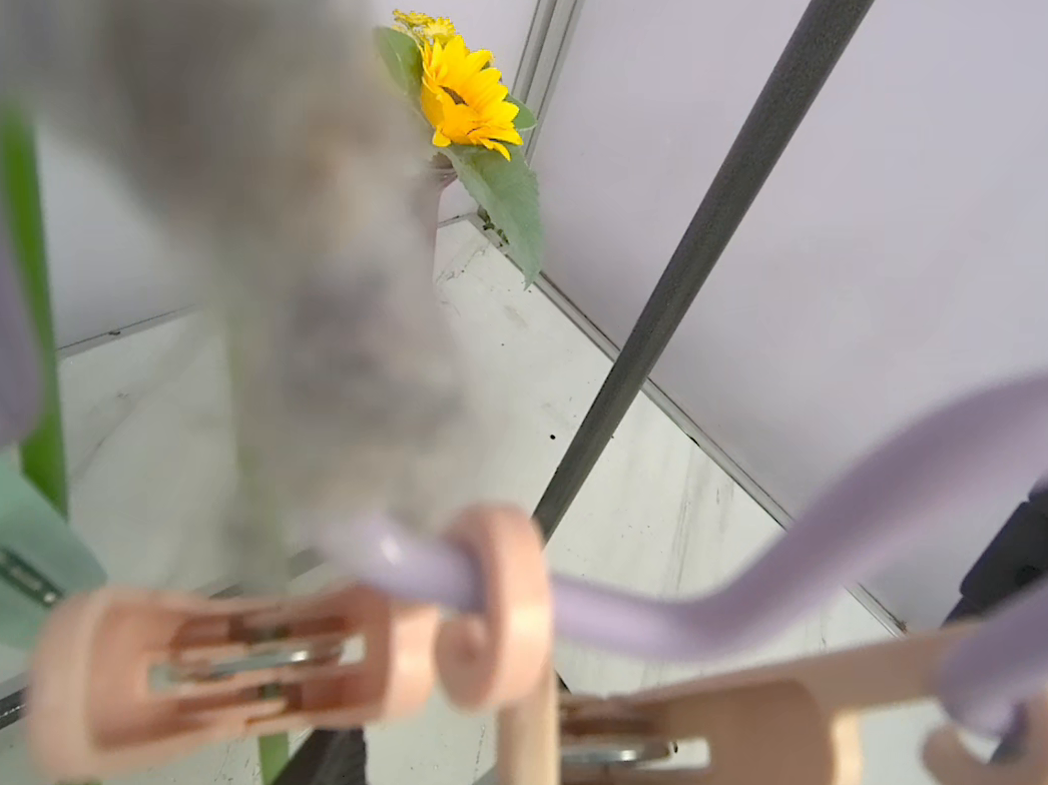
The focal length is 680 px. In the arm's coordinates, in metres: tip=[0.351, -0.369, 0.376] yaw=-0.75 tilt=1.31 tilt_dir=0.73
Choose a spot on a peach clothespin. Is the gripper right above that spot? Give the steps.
Peach clothespin: at (774, 717)
Where the gripper would land: (549, 746)
Gap right in the picture ≈ 0.013 m
Gap up in the picture ≈ -0.007 m, after correcting for the viewing angle (in raw pixels, the point is above the landing spot)
Picture right, in the arm's axes = (cos(yaw), sin(yaw)) = (cos(-0.75), sin(-0.75)) = (0.732, -0.682)
Picture up, in the arm's axes = (-sin(yaw), cos(yaw)) = (0.682, 0.732)
Move = gap right · picture right + gap up · picture up = 0.013 · (0.732, -0.682) + (-0.007) · (0.682, 0.732) = (0.005, -0.014) m
Goal = tip + move = (0.351, -0.369) + (0.005, -0.014) = (0.356, -0.383) m
Length of the move = √(0.005² + (-0.014)²) = 0.015 m
Lined up (within 0.02 m)? 0.015 < 0.02, so yes
